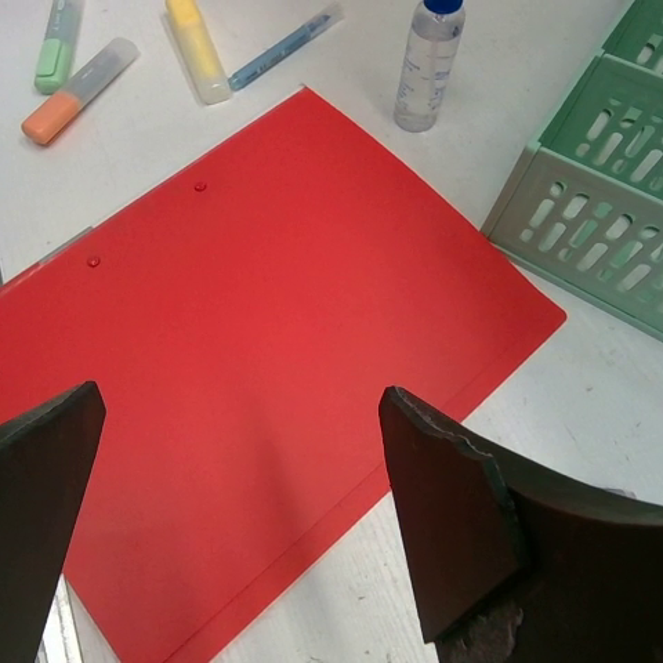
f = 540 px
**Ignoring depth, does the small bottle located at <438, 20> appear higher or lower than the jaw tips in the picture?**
Higher.

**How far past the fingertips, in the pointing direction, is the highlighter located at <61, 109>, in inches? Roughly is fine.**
12in.

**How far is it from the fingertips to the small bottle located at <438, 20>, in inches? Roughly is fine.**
11in.

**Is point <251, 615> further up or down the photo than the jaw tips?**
Down.

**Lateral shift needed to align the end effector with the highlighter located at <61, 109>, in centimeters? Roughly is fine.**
Left by 15cm.

